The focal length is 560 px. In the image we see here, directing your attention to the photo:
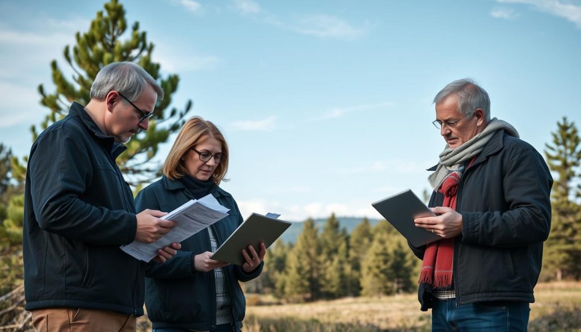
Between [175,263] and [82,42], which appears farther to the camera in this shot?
[82,42]

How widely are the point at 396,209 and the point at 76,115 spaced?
172 centimetres

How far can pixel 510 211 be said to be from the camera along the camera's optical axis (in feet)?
9.44

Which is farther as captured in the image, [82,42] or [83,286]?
[82,42]

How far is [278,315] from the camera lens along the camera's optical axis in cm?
1806

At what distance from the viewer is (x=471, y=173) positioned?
310 cm

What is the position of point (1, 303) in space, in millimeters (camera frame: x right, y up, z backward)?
(-5428, -2583, -10523)

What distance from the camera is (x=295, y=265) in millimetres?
50281

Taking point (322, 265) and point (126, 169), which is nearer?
point (126, 169)

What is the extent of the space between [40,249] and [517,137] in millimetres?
2587

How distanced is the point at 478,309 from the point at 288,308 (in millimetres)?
31749

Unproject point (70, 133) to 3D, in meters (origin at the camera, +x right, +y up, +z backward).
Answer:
(-1.02, 0.15, -2.58)

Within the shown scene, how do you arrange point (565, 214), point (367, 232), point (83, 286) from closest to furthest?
point (83, 286) → point (565, 214) → point (367, 232)

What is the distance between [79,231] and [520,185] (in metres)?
2.17

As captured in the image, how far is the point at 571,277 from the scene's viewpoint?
43.2 meters

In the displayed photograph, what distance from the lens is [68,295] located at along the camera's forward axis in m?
2.42

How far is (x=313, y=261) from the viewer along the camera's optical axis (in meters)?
53.1

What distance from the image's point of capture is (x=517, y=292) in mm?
2828

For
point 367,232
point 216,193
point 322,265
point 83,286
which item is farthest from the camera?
point 367,232

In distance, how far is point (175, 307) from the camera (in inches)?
126

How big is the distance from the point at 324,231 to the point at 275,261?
6317 millimetres

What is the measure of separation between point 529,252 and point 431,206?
2.10 feet

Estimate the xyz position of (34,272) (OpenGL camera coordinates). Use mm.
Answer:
(-1137, -471, -2482)
